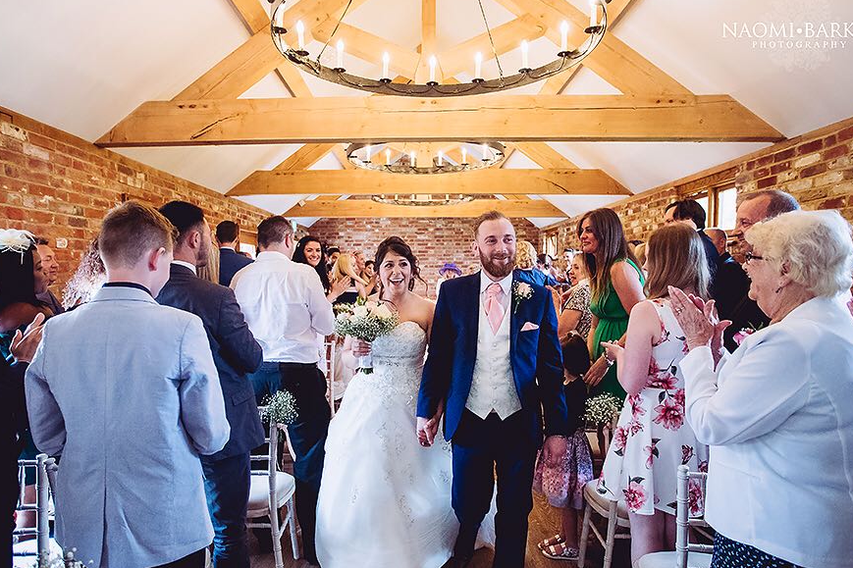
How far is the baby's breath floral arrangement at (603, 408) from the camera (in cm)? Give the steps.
Endpoints: (585, 409), (621, 409)
Real size ≈ 17.1 cm
Apparent size = 621 - 585 = 36 px
Focal length ≈ 540 px
Depth = focal length · real size / apparent size = 540 · 17.1 / 36 = 256.5 cm
